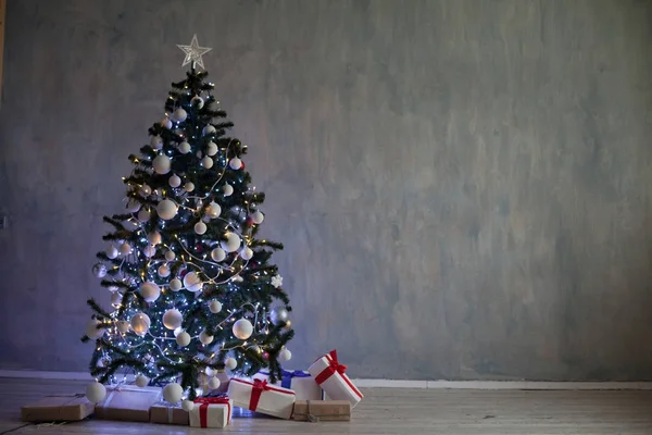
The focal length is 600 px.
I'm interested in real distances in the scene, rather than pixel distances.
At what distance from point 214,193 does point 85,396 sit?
1.29 meters

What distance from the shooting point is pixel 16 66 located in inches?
156

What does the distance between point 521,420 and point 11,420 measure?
255cm

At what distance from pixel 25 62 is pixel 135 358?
2252 mm

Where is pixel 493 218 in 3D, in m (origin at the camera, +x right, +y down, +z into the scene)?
(1.10, 0.00, 3.93)

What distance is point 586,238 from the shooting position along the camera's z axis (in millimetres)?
3932

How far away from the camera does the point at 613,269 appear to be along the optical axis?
3922 mm

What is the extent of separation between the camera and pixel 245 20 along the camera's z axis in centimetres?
396

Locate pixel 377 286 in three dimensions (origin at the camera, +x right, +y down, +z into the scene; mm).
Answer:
(336, 449, 3893)

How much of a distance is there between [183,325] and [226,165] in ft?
2.71

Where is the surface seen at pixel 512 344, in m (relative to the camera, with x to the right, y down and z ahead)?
(1.21, 0.82, 3.88)

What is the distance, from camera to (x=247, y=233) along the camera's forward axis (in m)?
3.04

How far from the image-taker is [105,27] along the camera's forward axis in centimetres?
396

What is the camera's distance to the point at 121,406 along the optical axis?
116 inches

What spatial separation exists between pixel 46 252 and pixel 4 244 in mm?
275

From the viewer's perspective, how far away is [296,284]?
3879 millimetres

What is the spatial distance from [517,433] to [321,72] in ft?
8.08

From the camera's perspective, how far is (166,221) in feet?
9.80
